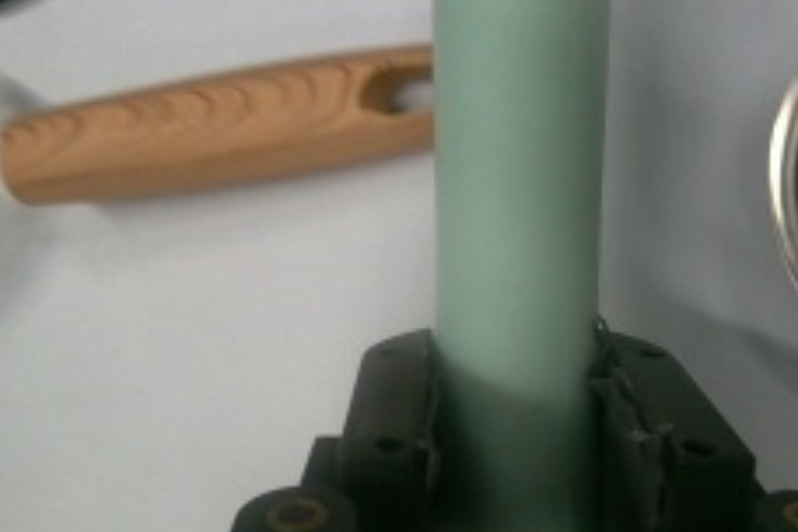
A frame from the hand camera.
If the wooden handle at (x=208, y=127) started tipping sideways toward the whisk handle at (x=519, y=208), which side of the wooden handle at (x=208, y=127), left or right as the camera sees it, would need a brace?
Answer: Right.
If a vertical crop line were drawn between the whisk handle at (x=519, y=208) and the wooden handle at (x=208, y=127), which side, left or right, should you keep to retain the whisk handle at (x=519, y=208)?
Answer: Right.
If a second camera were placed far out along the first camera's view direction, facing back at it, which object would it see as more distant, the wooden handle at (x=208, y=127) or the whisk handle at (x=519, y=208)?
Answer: The whisk handle.
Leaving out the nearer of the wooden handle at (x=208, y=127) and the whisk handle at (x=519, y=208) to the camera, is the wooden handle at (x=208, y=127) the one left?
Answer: Yes.
